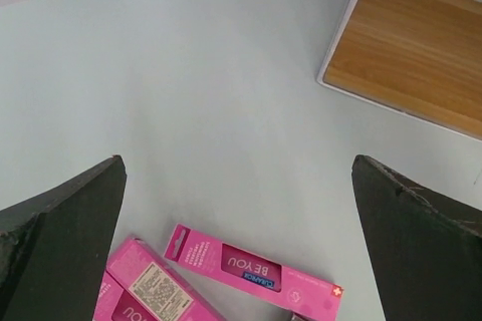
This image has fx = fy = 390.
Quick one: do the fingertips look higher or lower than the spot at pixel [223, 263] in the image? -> Higher.
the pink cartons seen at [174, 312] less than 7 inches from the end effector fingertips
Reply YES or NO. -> NO.
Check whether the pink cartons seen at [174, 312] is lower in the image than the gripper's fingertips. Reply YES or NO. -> YES.
